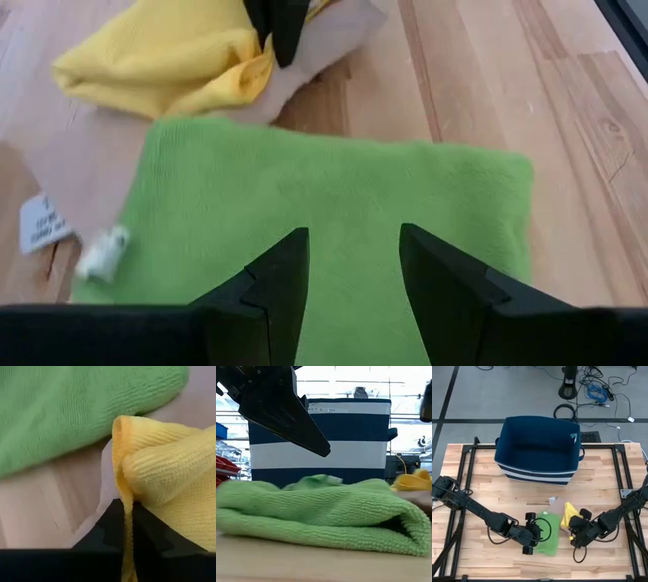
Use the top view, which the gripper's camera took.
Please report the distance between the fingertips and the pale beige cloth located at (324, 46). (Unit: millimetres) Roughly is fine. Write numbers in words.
One hundred sixty-five millimetres
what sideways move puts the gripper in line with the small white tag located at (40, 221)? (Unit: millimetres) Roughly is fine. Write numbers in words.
Left one hundred ninety-seven millimetres
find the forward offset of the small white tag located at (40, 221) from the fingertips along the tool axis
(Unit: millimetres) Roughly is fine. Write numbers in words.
Ninety-five millimetres
